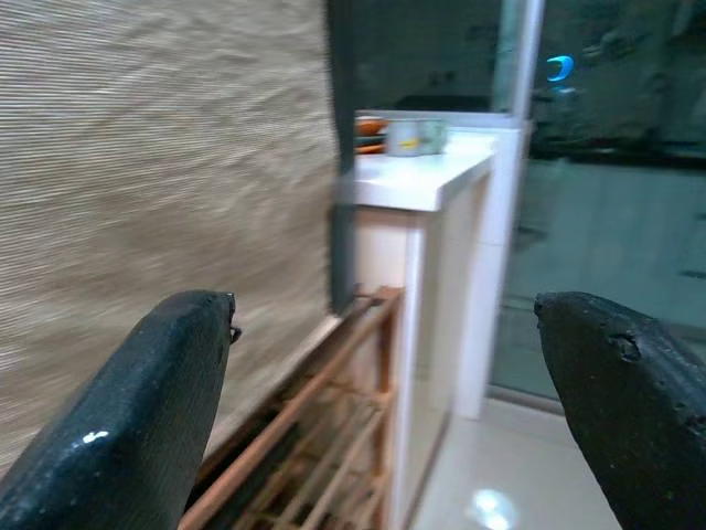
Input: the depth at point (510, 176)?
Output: 39.5 in
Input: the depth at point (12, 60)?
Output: 7.0 in
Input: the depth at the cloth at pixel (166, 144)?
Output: 9.7 in
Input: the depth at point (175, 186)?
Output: 10.1 in
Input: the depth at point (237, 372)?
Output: 13.2 in
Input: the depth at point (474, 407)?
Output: 45.6 in
